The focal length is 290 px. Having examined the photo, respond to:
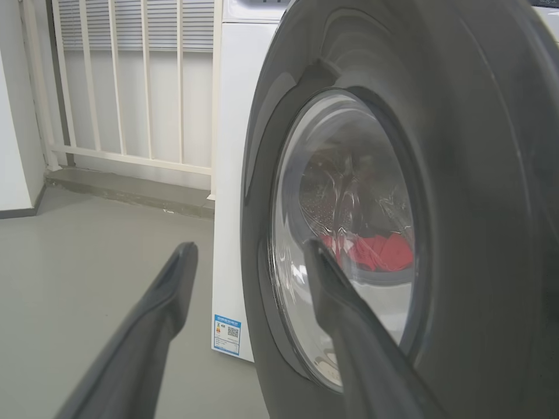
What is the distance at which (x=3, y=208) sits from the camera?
1.124m

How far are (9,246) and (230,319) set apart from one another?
39.56 inches

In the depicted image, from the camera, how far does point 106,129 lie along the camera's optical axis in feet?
4.066

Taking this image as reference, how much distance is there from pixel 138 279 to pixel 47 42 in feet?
3.693

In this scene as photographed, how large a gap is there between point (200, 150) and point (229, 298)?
80.6 cm

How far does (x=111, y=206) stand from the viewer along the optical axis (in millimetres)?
1340

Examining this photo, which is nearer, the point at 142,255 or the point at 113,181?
the point at 142,255

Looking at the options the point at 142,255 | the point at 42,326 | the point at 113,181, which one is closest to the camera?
the point at 42,326

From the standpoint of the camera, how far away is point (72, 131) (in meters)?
1.252

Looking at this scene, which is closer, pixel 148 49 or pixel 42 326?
pixel 42 326

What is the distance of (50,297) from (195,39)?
991 millimetres

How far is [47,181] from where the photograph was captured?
1331 mm

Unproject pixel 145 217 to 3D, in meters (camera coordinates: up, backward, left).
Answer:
(-0.039, -1.276, 0.629)

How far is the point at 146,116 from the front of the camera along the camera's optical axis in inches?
46.40

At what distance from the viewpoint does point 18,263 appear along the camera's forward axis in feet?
2.905

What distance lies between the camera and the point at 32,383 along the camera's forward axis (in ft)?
1.746

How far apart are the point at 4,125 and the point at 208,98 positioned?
0.865 meters

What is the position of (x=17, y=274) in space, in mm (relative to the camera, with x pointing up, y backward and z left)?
(-221, -837, 869)

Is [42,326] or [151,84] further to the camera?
[151,84]

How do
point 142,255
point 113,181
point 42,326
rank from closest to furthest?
point 42,326 → point 142,255 → point 113,181

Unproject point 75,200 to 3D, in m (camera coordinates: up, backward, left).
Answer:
(0.045, -1.370, 1.068)

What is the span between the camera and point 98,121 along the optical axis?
4.017 ft

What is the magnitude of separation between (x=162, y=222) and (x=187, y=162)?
0.990 ft
